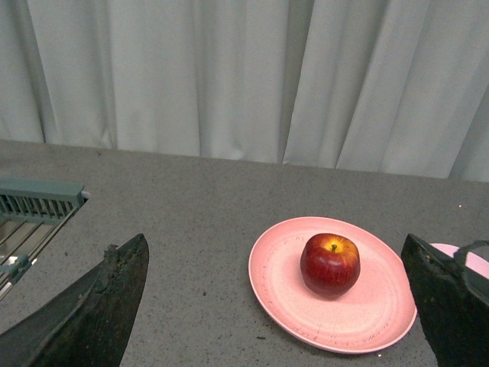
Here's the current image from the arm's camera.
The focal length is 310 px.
Q1. Would the gripper's fingertips need to travel 20 in or less in a straight line to reach the plate at (364, 321)? Format: JSON
A1. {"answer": true}

Q2. Which vertical direction in the frame moves the gripper toward the apple? Format: JSON
A2. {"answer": "down"}

Q3. quick check: the apple to the left of gripper? Format: JSON
A3. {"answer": false}

